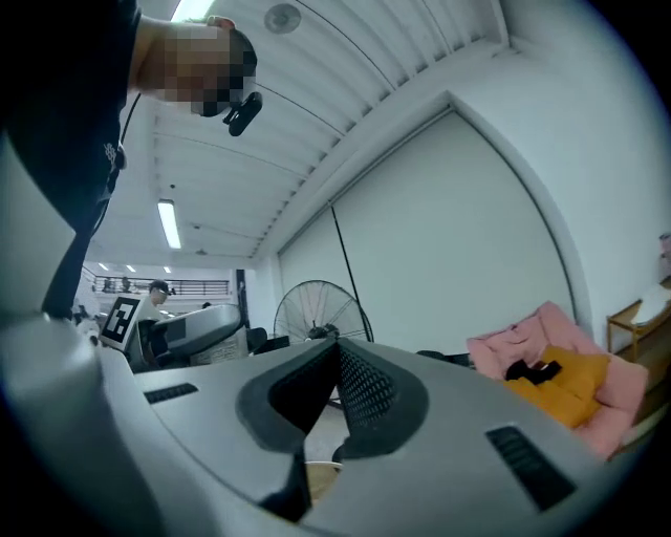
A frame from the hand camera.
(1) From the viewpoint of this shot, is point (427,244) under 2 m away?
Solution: Yes.
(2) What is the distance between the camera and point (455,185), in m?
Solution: 1.05 m.
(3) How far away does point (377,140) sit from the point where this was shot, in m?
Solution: 1.36 m.
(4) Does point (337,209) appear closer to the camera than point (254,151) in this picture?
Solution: No.
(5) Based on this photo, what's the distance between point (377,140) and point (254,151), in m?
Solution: 1.37 m.
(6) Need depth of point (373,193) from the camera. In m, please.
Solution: 1.66 m.
